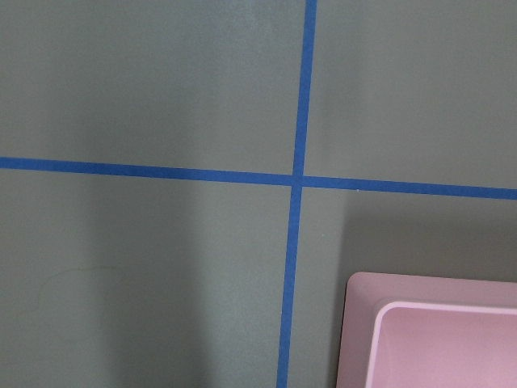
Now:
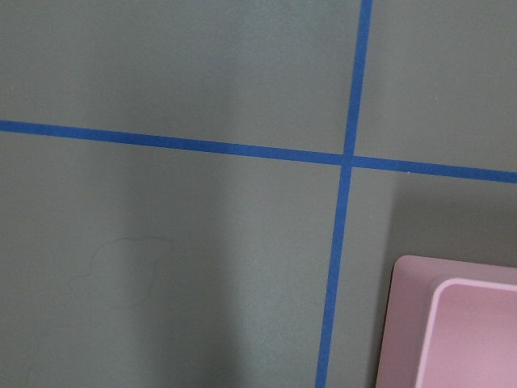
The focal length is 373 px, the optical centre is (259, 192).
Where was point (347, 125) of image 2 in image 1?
[295, 146]
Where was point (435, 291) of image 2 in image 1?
[377, 315]
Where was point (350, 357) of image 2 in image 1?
[309, 376]
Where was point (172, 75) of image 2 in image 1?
[116, 100]
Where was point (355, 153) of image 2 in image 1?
[304, 173]
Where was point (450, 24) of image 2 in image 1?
[391, 44]
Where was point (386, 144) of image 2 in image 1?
[334, 163]
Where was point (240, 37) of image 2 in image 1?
[184, 60]
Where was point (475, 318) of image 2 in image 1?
[428, 330]
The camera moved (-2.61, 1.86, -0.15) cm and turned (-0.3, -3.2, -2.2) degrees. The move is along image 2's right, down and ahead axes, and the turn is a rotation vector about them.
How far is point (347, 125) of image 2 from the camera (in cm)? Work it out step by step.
In image 1: (295, 146)
Lens distortion: small
Without the rotation = (295, 146) rotated by (0.3, 3.2, 2.2) degrees = (318, 146)
Disparity in x = 318 - 347 = -29 px
Pixels from centre = 318 - 259 = 59 px
Depth = (focal length * move right - pixels from centre * move ahead) / disparity = (373 * (-2.61) - 59 * (-0.15)) / (-29) = (-973.53 - (-8.85)) / (-29) = -964.68 / (-29) = 33.3 cm
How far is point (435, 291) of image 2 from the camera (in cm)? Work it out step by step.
In image 1: (377, 315)
Lens distortion: small
Without the rotation = (377, 315) rotated by (0.3, 3.2, 2.2) degrees = (395, 320)
Disparity in x = 395 - 435 = -40 px
Pixels from centre = 395 - 259 = 136 px
Depth = (focal length * move right - pixels from centre * move ahead) / disparity = (373 * (-2.61) - 136 * (-0.15)) / (-40) = (-973.53 - (-20.4)) / (-40) = -953.13 / (-40) = 23.8 cm
